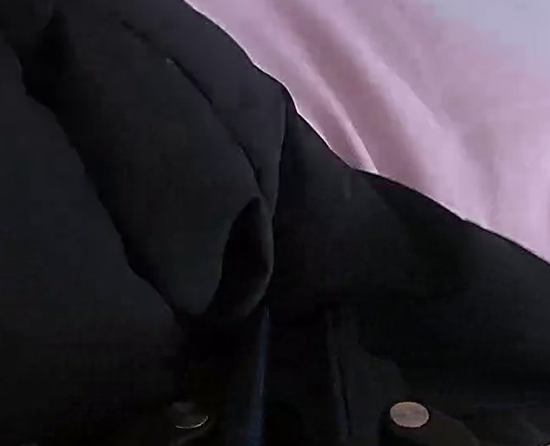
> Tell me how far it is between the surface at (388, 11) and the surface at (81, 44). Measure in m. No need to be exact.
0.14 m
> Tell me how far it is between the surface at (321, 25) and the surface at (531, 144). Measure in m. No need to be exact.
0.10 m
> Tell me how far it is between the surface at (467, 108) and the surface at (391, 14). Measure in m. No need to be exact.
0.06 m
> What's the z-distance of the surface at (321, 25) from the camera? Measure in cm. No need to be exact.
15 cm
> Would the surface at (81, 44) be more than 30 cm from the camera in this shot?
no
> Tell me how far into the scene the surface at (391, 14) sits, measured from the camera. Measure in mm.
190 mm
